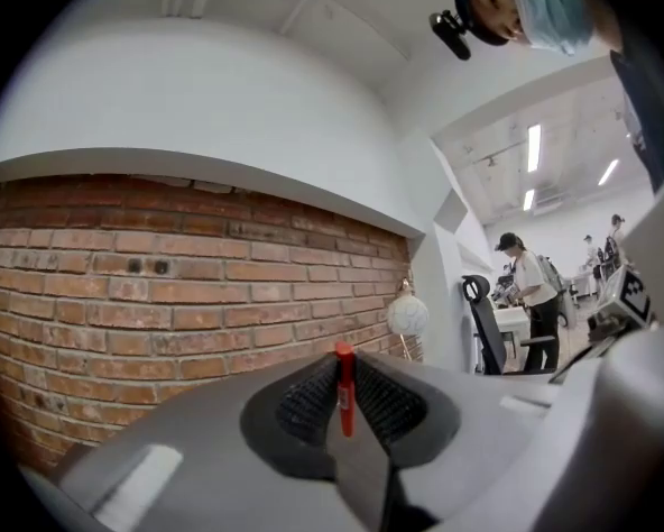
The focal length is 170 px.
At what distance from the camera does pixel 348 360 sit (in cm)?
10.3

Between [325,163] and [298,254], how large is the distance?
0.311 m

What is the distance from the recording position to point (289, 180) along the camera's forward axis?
1.370ft

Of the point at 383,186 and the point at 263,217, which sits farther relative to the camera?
the point at 383,186

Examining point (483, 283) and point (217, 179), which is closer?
point (217, 179)

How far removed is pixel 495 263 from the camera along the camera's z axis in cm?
389.4

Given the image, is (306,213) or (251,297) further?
(306,213)

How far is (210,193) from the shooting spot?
1.326ft

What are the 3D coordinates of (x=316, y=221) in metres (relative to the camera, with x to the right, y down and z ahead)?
(-0.056, -0.162, 0.605)

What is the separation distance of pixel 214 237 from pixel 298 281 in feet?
0.874

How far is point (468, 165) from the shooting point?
2.091 m

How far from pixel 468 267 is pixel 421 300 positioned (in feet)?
5.709

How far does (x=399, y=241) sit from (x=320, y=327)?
678 mm

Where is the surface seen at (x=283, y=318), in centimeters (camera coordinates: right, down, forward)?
(-13.7, 14.5, 44.9)

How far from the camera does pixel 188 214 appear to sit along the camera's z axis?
36.1 centimetres

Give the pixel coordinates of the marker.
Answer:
(344, 388)

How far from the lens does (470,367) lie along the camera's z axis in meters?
0.760

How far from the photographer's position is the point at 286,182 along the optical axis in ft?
1.395
